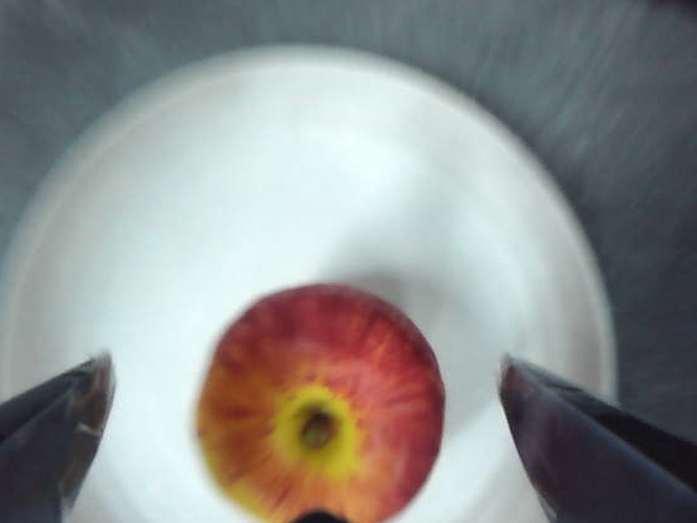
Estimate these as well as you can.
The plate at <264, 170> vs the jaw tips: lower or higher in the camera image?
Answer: Higher
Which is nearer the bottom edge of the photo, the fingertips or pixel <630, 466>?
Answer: Pixel <630, 466>
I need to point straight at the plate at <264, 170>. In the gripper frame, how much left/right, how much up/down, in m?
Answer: Left: 0.017m, up: 0.030m
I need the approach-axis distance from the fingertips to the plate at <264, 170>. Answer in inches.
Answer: 3.4in
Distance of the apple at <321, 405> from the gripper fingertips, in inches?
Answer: 0.4in
